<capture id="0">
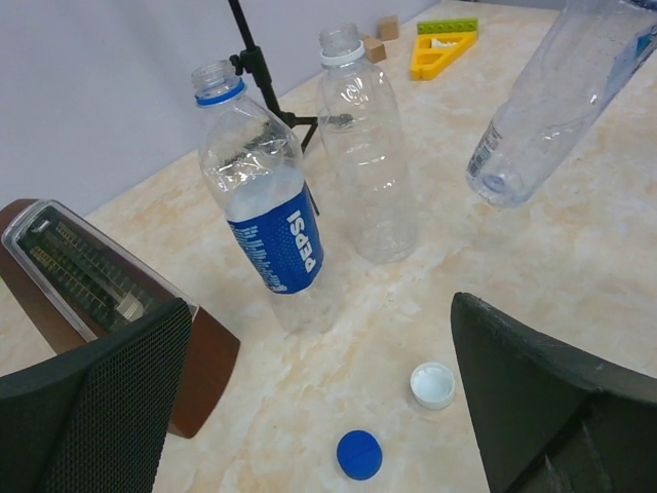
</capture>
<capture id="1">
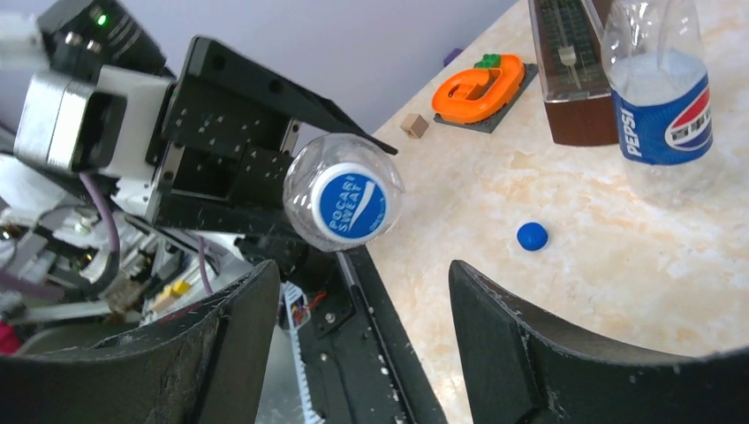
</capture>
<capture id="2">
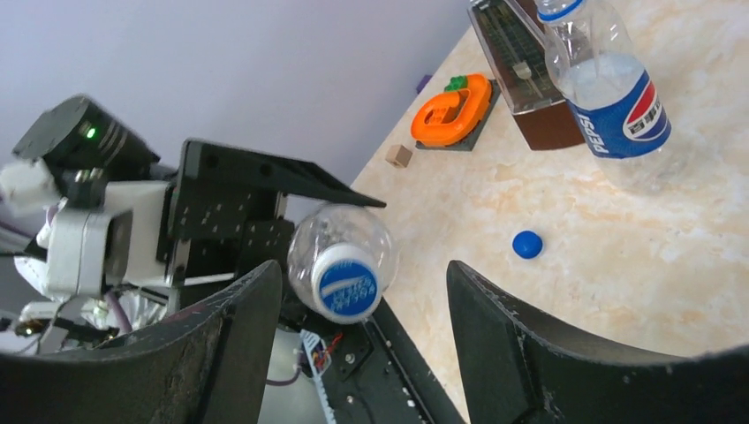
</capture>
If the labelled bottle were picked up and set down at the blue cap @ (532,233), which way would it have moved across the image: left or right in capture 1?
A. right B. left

A.

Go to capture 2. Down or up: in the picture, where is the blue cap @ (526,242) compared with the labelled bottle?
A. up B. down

B.

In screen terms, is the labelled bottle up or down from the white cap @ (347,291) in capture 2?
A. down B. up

B.

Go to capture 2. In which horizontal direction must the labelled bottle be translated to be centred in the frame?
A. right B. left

B.

